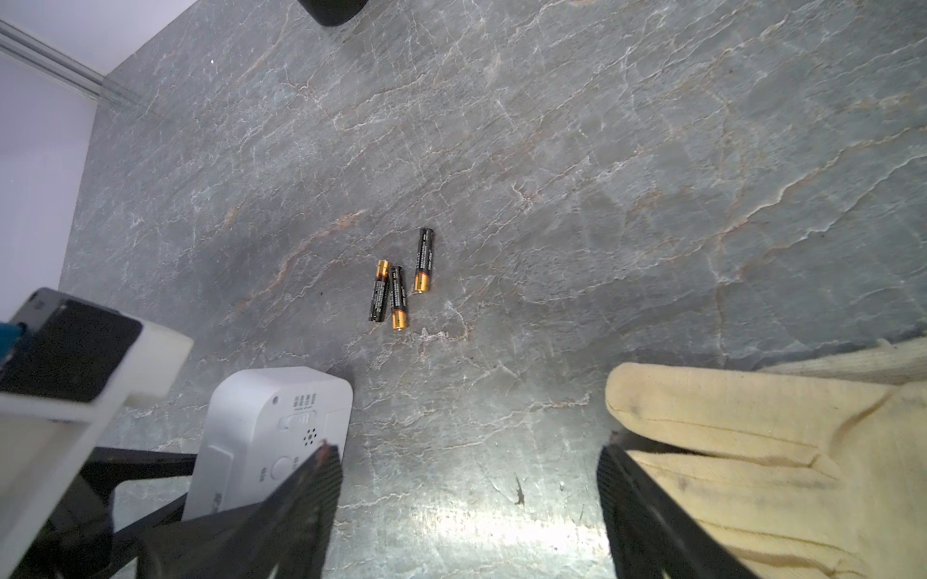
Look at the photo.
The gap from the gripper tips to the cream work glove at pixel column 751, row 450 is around 13.5 centimetres.
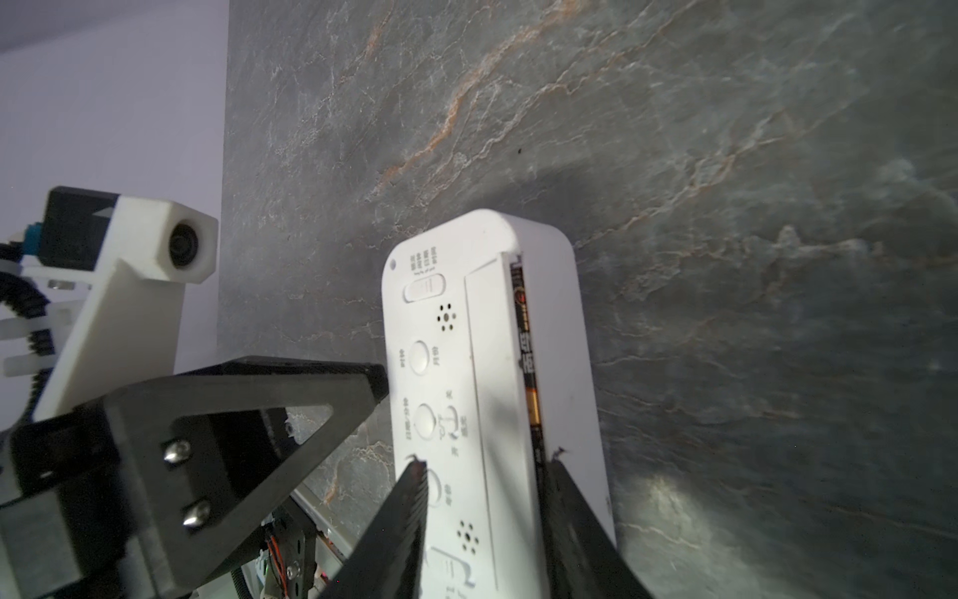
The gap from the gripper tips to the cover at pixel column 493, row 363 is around 3.1 centimetres.
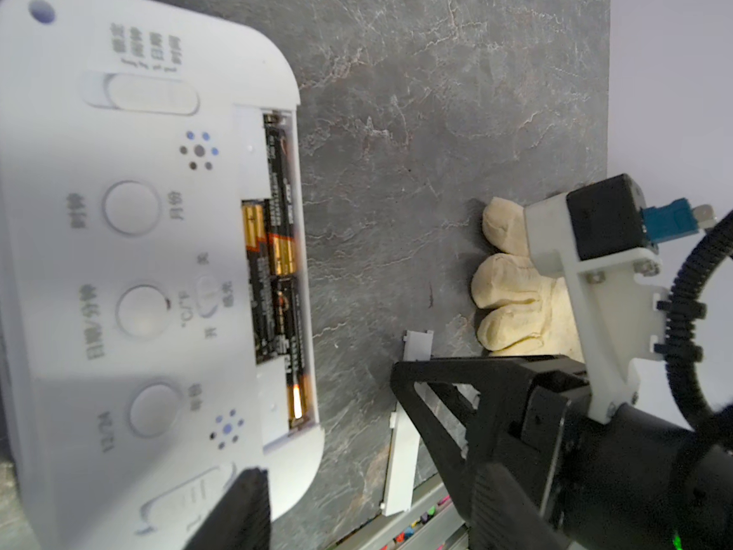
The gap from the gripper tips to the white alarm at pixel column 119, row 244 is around 7.5 centimetres.
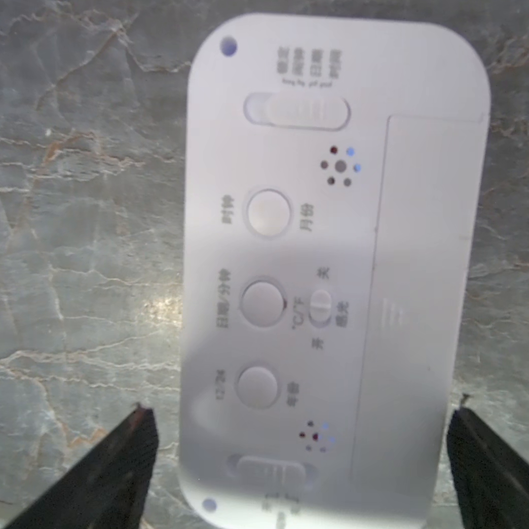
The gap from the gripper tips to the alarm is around 4.4 centimetres.
